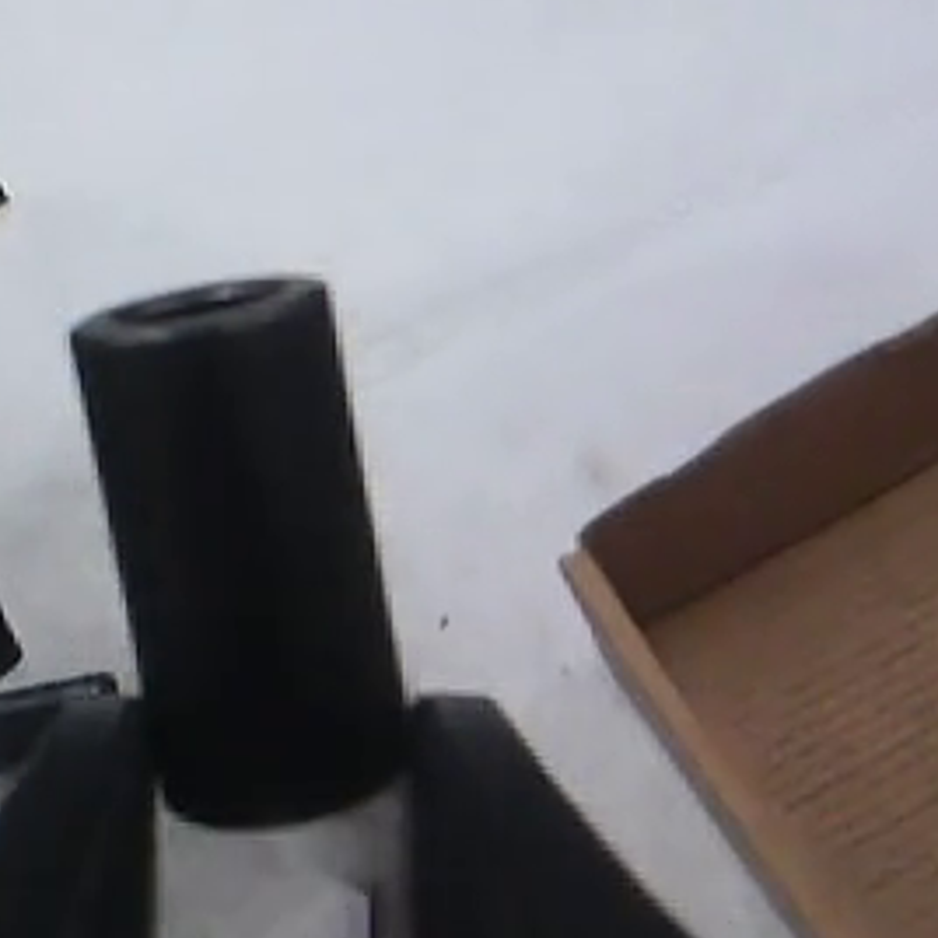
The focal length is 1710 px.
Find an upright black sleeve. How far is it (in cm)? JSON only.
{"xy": [229, 544], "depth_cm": 11.1}
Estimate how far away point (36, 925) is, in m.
0.09
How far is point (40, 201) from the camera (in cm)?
52.2
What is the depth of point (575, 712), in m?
0.37
